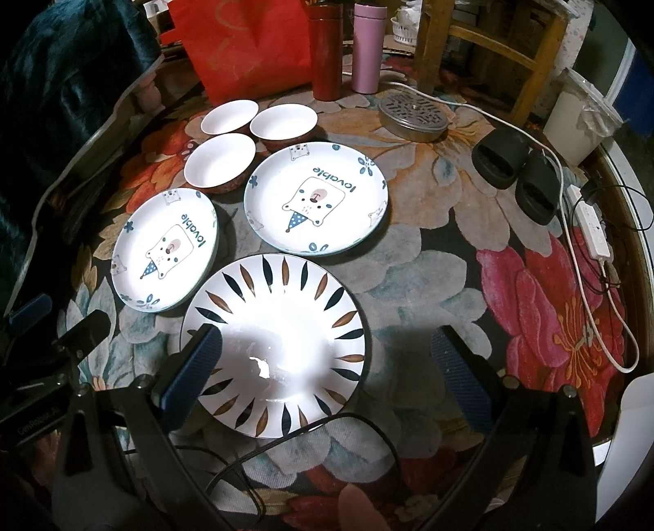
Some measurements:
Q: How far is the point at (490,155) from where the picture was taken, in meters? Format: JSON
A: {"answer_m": 0.360}
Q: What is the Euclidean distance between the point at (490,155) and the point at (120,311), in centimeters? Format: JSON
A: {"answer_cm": 67.1}
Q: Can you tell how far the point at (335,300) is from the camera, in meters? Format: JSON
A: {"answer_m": 0.266}
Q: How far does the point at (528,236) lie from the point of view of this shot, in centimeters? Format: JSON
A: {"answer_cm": 31.5}
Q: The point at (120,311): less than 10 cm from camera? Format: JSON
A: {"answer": false}
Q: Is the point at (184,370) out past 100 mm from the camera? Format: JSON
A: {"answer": false}
